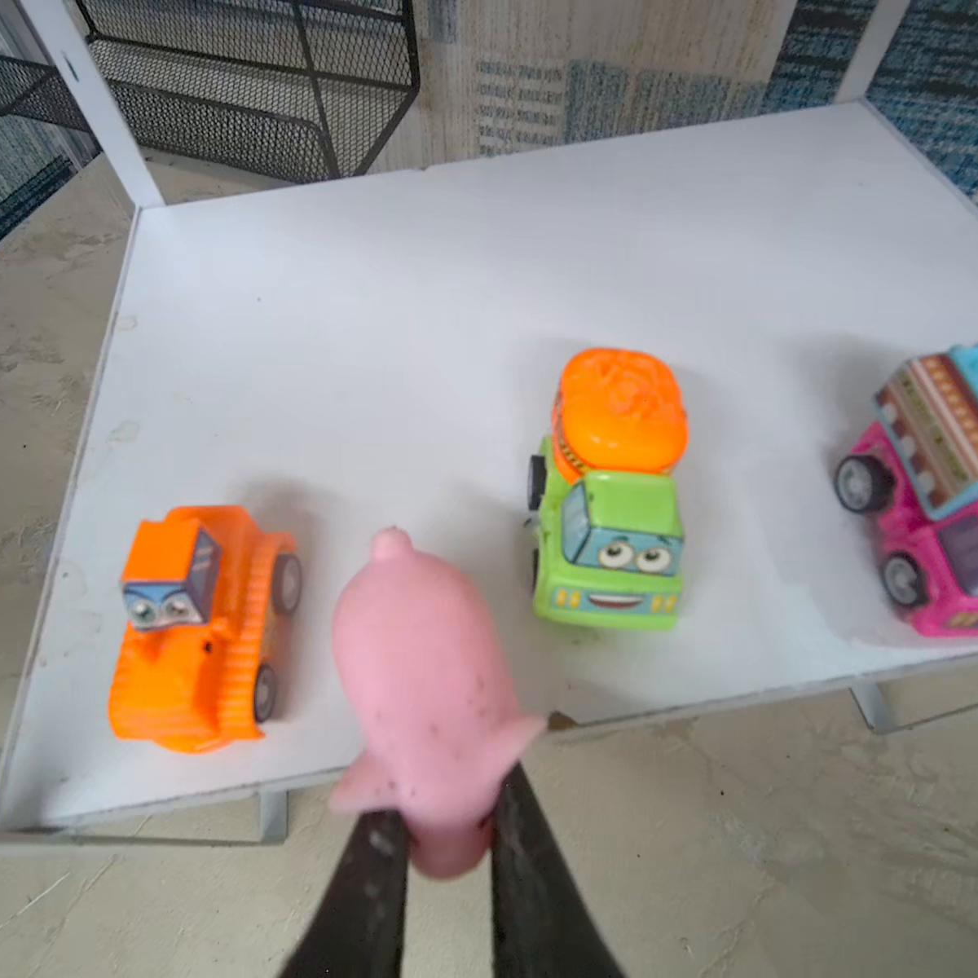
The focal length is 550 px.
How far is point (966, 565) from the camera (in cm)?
10.4
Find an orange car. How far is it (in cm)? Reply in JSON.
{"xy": [213, 579], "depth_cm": 10.6}
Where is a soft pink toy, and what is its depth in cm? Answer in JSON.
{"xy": [414, 643], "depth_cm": 8.5}
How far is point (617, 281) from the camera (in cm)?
17.7
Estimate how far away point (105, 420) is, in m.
0.162
